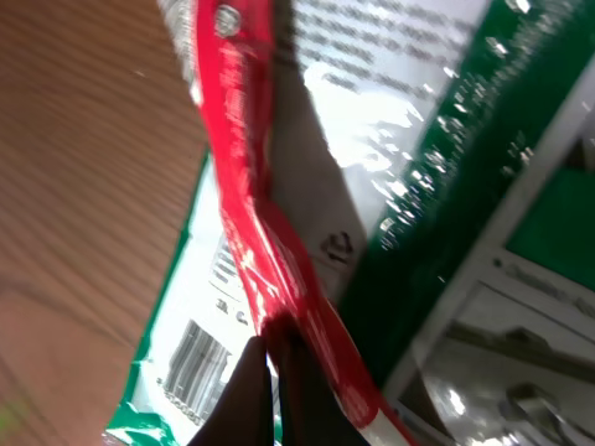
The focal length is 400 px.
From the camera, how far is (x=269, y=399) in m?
0.066

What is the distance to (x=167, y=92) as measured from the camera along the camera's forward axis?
0.121 metres

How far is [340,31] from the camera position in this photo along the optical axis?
90mm

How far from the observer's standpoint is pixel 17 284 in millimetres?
167

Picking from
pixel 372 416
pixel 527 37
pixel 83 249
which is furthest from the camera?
pixel 83 249

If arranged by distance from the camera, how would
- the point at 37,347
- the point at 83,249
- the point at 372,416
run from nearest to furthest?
the point at 372,416 < the point at 83,249 < the point at 37,347

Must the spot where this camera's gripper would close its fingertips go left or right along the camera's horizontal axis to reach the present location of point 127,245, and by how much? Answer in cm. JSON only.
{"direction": "left", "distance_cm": 5.3}

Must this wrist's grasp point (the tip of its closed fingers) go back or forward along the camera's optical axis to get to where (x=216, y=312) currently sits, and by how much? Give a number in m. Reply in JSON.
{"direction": "forward", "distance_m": 0.022}

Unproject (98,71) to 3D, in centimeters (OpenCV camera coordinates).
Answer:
(-6.7, -5.1, 12.9)

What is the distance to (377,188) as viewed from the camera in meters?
0.094

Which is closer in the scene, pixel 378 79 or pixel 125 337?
pixel 378 79

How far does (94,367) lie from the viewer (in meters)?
0.159

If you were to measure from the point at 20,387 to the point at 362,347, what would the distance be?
0.573ft

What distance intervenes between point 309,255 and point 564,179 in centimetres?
5.5

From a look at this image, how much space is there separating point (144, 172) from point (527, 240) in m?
0.109

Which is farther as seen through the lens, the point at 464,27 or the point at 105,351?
the point at 105,351

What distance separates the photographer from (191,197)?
0.412 ft

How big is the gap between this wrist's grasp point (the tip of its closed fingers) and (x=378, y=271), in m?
0.036

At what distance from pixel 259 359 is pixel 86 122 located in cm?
10.8

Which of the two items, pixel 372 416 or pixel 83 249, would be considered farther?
pixel 83 249

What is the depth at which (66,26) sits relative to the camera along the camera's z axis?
0.427ft

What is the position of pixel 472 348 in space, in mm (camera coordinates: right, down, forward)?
(39, 28, 92)

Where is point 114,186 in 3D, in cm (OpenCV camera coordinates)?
(-6.4, -1.3, 13.6)

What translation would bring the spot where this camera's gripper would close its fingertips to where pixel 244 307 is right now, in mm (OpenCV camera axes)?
(-7, -11, 17)

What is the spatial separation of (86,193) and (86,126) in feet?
0.079

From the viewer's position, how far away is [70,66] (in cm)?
13.3
